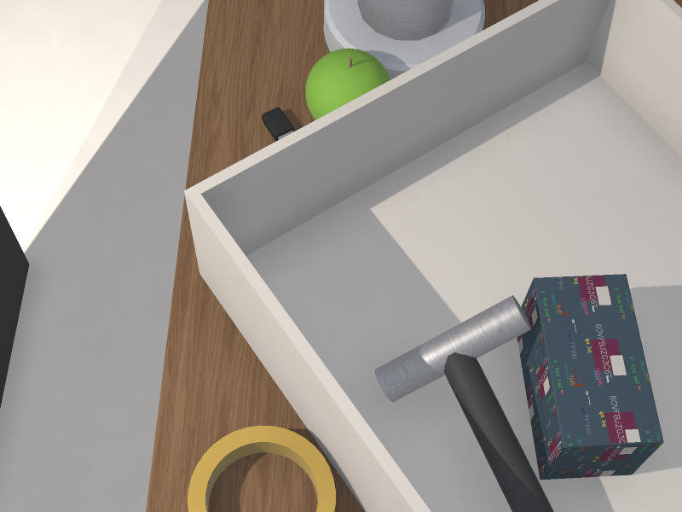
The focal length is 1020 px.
[INFO] the box located at (586, 378) depth: 67.6 centimeters
[INFO] viewer distance to the hammer located at (475, 393): 68.7 centimeters
[INFO] estimated 3D distance, the hammer located at (475, 393) to the box located at (586, 378): 7.5 centimeters
